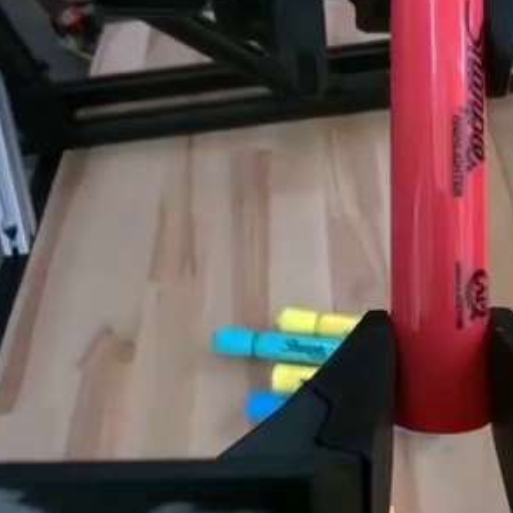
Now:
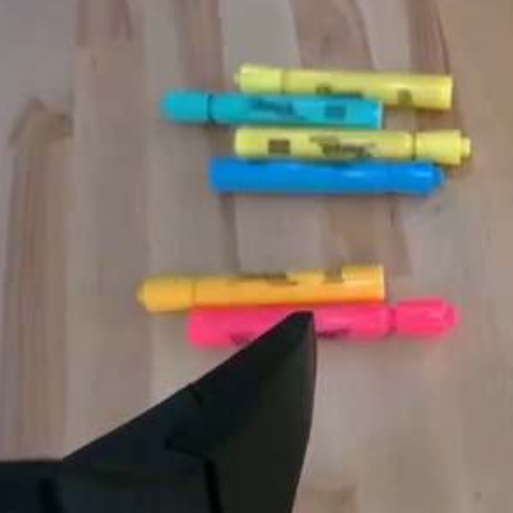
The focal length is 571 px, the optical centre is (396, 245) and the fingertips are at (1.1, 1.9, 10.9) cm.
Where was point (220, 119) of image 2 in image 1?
[261, 355]
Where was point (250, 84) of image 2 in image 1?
[288, 326]
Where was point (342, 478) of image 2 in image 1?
out of view
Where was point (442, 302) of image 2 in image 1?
out of view
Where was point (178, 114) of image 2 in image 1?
[226, 348]
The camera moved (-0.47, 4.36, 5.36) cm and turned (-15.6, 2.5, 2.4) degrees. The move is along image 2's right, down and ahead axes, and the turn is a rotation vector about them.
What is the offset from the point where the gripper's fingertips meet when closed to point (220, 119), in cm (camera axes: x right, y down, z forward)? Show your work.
Match in image 1: (261, 355)
Lens distortion: small
Without the rotation = (261, 355) rotated by (15.6, -2.5, -2.4) degrees = (238, 205)
Shift in y = 205 - 119 = 86 px
Pixels from centre = 205 - 245 = -40 px
Depth = (focal length * move down - pixels from centre * move ahead) / shift = (571 * 4.36 - (-40) * 5.36) / 86 = (2489.56 - (-214.4)) / 86 = 2703.96 / 86 = 31.4 cm
Right of the camera = (x - centre x) * depth / focal length = (220 - 396) * 31.4 / 571 = -9.7 cm
Down from the camera = (y - centre y) * depth / focal length = (119 - 245) * 31.4 / 571 = -6.9 cm
Offset = (right, down, depth) - fingertips = (-9.7, -6.9, 31.4) - (1.1, 1.9, 10.9) = (-10.8, -8.8, 20.5) cm
Between the fingers? no
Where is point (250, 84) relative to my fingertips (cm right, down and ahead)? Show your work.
Match in image 1: (288, 326)
Lens distortion: small
Without the rotation = (288, 326) rotated by (15.6, -2.5, -2.4) degrees = (262, 175)
Shift in y = 175 - 84 = 91 px
Pixels from centre = 175 - 245 = -70 px
Depth = (focal length * move down - pixels from centre * move ahead) / shift = (571 * 4.36 - (-70) * 5.36) / 91 = (2489.56 - (-375.2)) / 91 = 2864.76 / 91 = 31.5 cm
Right of the camera = (x - centre x) * depth / focal length = (250 - 396) * 31.5 / 571 = -8.1 cm
Down from the camera = (y - centre y) * depth / focal length = (84 - 245) * 31.5 / 571 = -8.9 cm
Offset = (right, down, depth) - fingertips = (-8.1, -8.9, 31.5) - (1.1, 1.9, 10.9) = (-9.2, -10.8, 20.6) cm
Between the fingers? no
